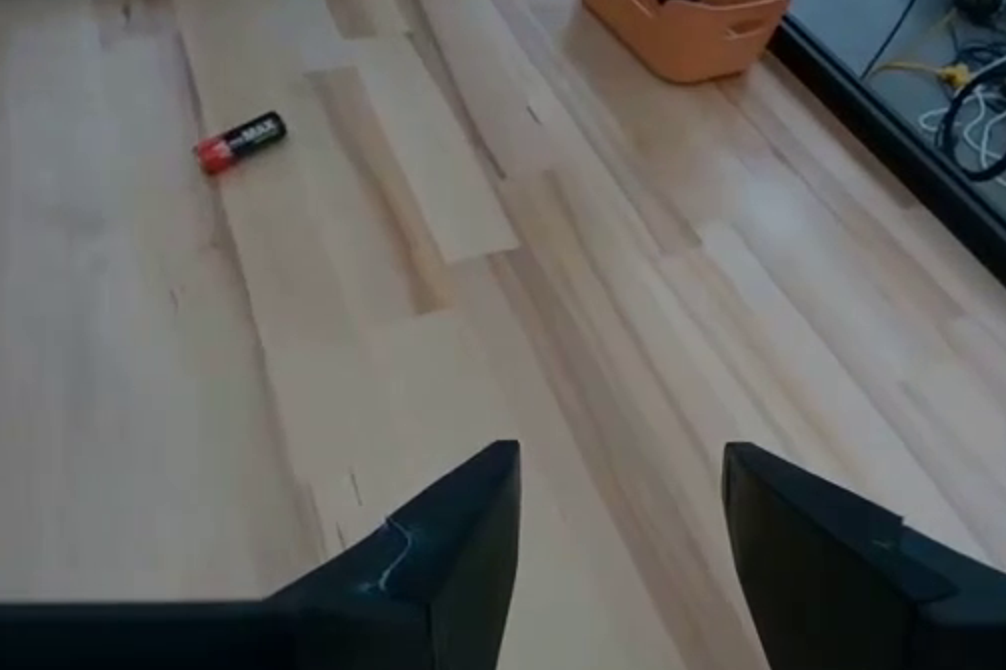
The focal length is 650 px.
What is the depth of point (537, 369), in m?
0.299
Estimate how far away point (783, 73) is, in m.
0.465
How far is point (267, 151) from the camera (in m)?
0.355
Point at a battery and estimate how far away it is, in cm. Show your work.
Pixel: (219, 153)
Endpoints: (200, 162), (282, 121)
Apparent span = sqrt((282 - 200)**2 + (162 - 121)**2) = 92 px
True span ~ 4.8 cm
Distance from the camera = focal length * true span / apparent span = 650 * 4.8 / 92 = 33.9 cm
